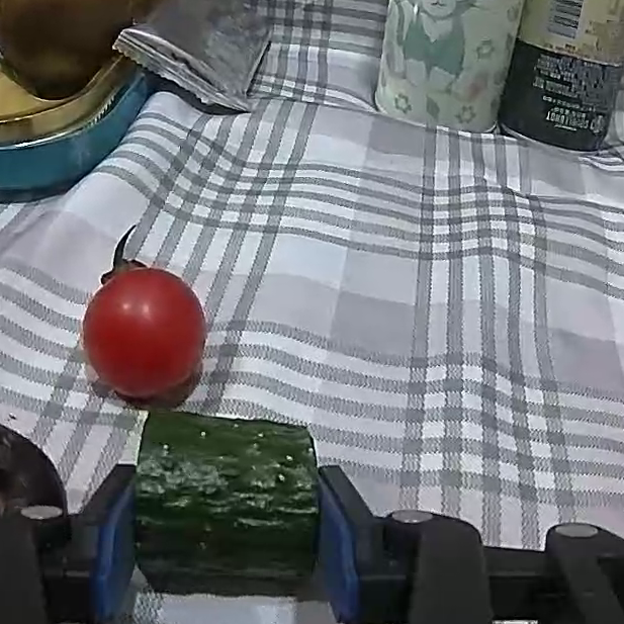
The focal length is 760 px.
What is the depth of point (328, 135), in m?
0.322
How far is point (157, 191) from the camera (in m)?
0.274
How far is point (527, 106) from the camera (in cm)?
33.7
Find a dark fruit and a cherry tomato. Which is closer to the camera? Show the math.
Dark fruit: at (60, 6), depth ≈ 29.1 cm
Cherry tomato: at (144, 317), depth ≈ 19.3 cm
Depths: 19.3 < 29.1
Answer: cherry tomato
